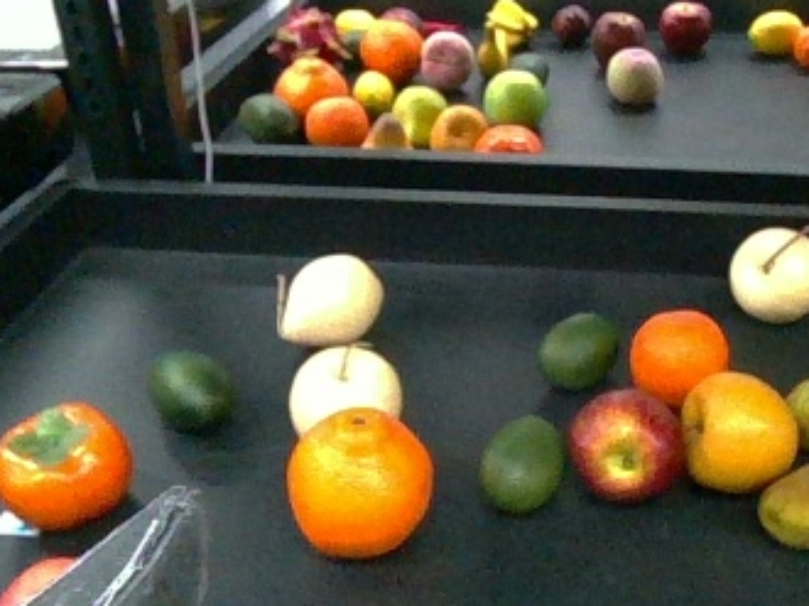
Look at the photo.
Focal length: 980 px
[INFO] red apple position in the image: (631, 445)
